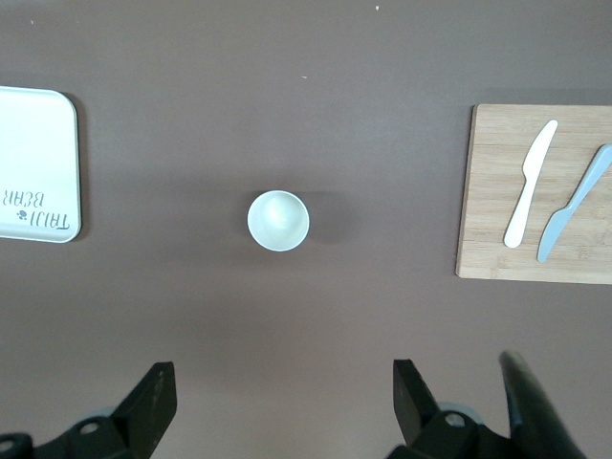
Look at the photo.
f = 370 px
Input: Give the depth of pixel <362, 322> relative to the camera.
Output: The camera is 56.3 cm from pixel <362, 322>.
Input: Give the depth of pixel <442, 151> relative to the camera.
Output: The camera is 50.6 cm from pixel <442, 151>.
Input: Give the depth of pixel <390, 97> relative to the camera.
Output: The camera is 49.6 cm from pixel <390, 97>.
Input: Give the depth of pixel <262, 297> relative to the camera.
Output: The camera is 56.6 cm from pixel <262, 297>.
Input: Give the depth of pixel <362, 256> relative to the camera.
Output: The camera is 54.3 cm from pixel <362, 256>.
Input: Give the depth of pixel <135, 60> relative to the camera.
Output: The camera is 50.7 cm from pixel <135, 60>.
